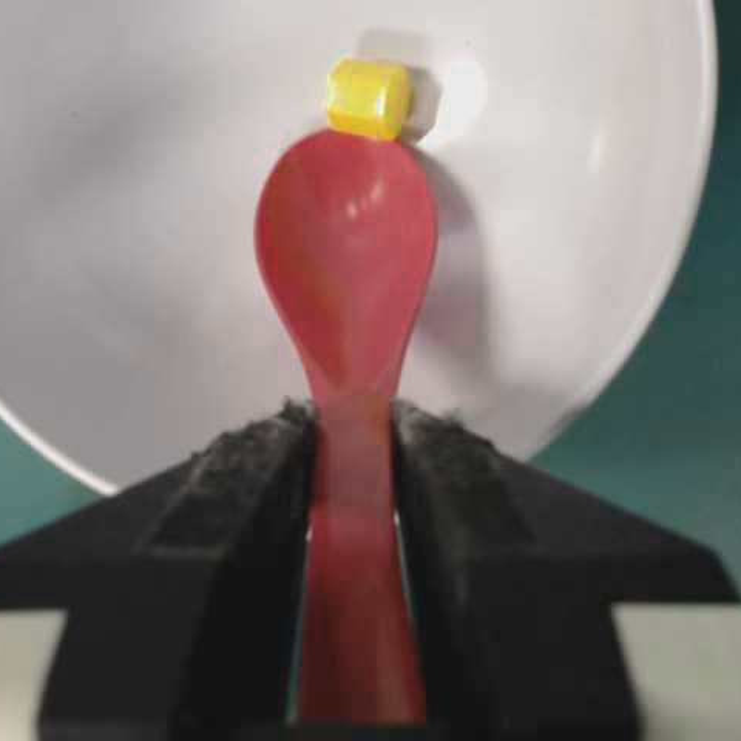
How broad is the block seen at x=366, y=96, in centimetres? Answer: around 1.9 centimetres
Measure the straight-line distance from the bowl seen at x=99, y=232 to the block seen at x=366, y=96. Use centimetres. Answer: around 6.4 centimetres
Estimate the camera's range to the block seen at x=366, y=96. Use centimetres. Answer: around 20.1 centimetres
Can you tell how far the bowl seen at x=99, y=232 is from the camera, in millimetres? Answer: around 216 millimetres
